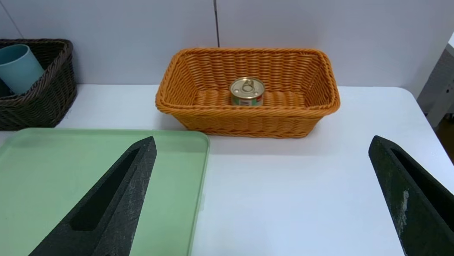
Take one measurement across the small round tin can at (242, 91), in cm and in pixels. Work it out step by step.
True size ≈ 6.2 cm
Edges: (230, 91), (264, 91)
Size in pixels = 264 − 230 = 34 px
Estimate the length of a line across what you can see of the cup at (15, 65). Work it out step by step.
True size ≈ 7.2 cm
Edges: (1, 79), (31, 52)
Size in pixels = √((31 − 1)² + (79 − 52)²) = 40 px
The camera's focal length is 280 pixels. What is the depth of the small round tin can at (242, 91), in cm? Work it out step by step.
Distance = focal length × true size / size in pixels = 280 × 6.2 / 34 = 51.1 cm
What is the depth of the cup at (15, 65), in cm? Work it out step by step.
Distance = focal length × true size / size in pixels = 280 × 7.2 / 40 = 50.4 cm
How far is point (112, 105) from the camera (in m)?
0.585
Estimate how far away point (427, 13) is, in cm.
48.5
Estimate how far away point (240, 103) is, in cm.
51.3
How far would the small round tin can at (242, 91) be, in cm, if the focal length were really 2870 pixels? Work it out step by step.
Distance = focal length × true size / size in pixels = 2870 × 6.2 / 34 = 523.4 cm
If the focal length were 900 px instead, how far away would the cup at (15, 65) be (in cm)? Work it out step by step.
Distance = focal length × true size / size in pixels = 900 × 7.2 / 40 = 162.0 cm
